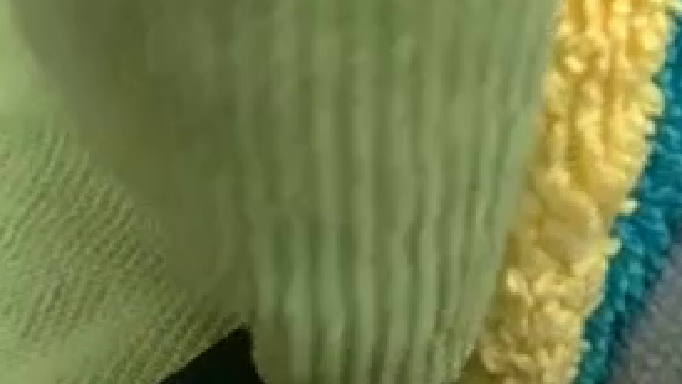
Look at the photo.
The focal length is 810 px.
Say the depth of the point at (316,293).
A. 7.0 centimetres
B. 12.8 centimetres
A
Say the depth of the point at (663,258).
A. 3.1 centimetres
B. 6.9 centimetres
B
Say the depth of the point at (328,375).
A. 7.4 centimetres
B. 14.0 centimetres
A
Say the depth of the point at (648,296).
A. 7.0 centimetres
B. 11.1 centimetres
A
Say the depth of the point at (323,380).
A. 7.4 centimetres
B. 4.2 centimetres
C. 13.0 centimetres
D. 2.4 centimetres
A
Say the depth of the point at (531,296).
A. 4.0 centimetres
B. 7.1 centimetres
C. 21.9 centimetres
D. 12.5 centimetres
B
